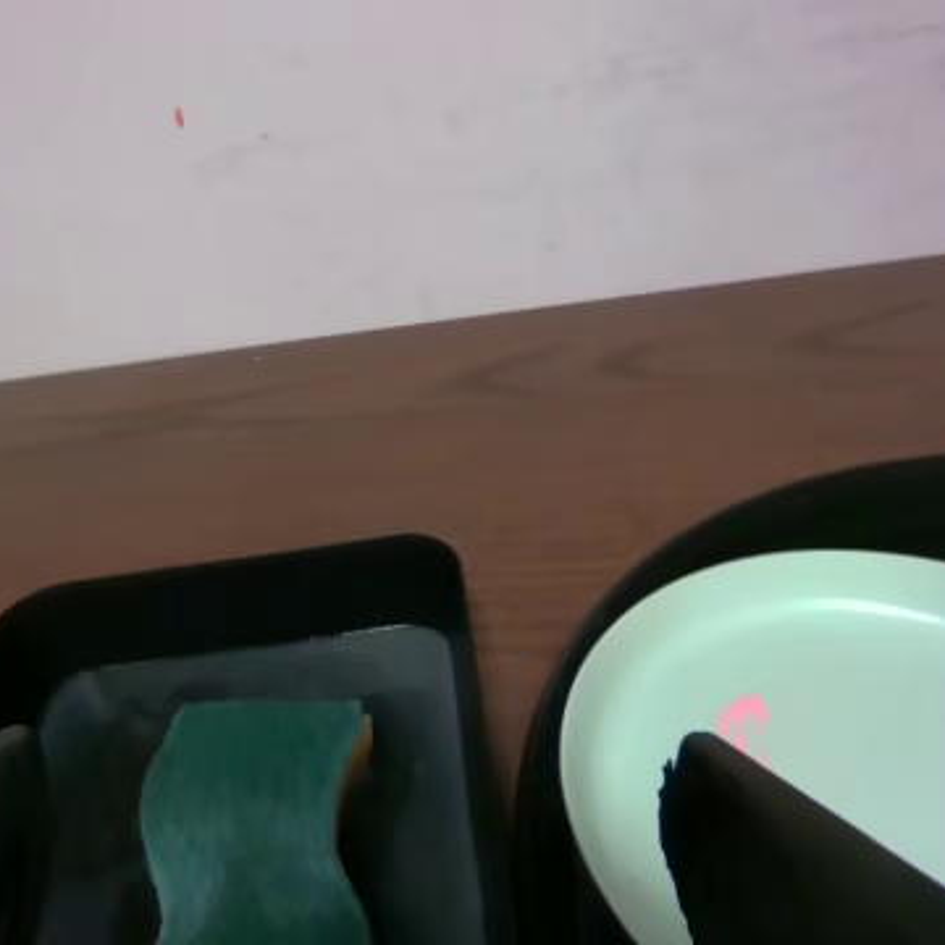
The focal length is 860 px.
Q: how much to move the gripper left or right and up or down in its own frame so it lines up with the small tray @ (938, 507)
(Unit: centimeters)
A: Right: 23.1cm / down: 8.7cm
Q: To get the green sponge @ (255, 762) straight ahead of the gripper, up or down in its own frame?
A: Down
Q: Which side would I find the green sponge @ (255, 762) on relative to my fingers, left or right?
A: Left
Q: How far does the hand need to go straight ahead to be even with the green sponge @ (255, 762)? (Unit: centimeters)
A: 12.9cm
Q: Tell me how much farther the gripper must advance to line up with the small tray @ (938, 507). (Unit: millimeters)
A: 225mm
